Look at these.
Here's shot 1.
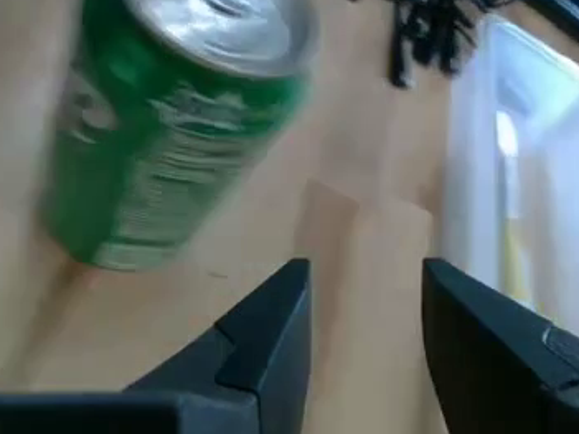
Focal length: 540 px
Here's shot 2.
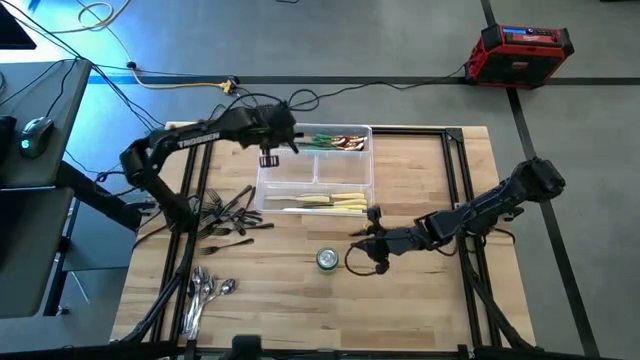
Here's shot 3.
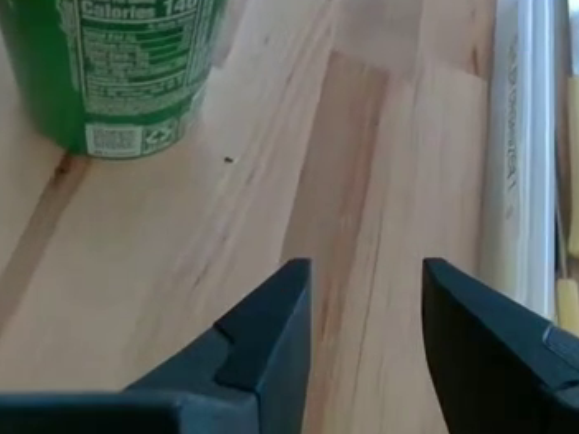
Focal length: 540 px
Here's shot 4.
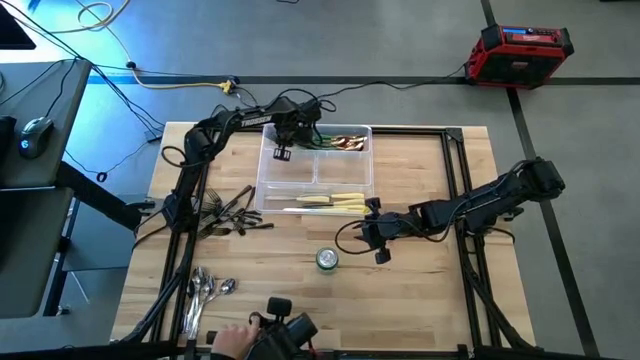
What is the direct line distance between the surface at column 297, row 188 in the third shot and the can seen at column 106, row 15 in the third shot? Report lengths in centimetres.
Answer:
11.1 cm.
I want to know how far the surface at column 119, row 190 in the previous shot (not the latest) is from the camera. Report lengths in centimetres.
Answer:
19.8 cm.
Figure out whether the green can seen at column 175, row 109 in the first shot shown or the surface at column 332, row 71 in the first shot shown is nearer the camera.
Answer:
The green can seen at column 175, row 109 in the first shot shown.
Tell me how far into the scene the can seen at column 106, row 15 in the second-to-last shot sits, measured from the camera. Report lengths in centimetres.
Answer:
12.5 cm.
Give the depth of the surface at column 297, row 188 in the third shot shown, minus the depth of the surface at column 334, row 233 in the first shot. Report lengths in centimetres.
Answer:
-6.0 cm.
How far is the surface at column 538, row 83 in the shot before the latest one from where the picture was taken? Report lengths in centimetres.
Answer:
21.2 cm.
